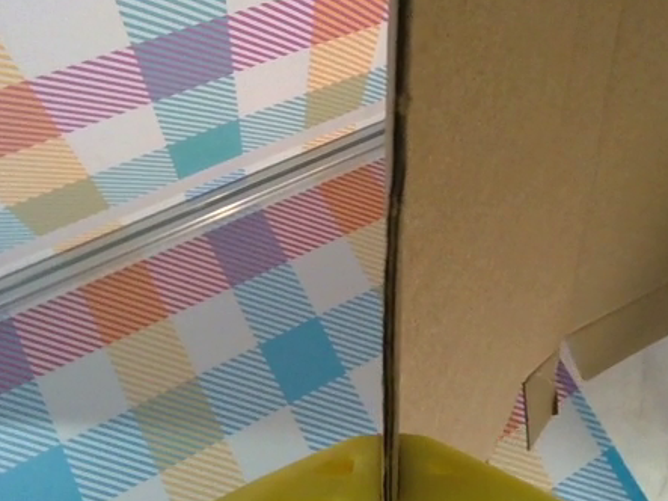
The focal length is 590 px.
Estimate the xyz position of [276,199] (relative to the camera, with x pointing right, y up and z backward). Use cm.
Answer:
(-8.2, 7.3, -86.5)

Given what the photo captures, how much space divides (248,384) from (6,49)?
1.568 ft

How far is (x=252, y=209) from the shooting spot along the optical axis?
858mm

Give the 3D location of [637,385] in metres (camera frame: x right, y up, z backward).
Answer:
(0.335, -0.150, -0.632)

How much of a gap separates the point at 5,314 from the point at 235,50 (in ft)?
1.533

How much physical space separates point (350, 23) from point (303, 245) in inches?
12.83

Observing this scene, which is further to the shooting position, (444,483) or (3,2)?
(3,2)

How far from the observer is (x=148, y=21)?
0.498 m

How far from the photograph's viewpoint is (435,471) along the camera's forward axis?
7.8 centimetres

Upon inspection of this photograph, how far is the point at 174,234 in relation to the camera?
2.709ft

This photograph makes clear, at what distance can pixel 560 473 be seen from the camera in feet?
2.542

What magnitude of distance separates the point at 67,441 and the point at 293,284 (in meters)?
0.337

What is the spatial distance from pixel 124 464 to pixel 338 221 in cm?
41.9

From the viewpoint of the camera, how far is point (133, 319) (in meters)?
0.795

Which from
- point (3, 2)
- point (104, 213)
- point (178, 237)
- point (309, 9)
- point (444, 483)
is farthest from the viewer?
point (178, 237)

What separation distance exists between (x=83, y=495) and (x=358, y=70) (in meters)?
0.607

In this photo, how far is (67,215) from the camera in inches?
27.85

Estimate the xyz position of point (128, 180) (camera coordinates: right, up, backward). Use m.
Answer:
(-0.238, 0.082, -0.707)

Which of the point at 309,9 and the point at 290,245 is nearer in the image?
the point at 309,9

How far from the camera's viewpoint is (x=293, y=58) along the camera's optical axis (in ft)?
2.096

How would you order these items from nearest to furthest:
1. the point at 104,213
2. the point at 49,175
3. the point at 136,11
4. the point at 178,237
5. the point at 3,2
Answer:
1. the point at 3,2
2. the point at 136,11
3. the point at 49,175
4. the point at 104,213
5. the point at 178,237

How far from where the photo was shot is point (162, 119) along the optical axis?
0.630m

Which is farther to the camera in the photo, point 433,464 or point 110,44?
point 110,44
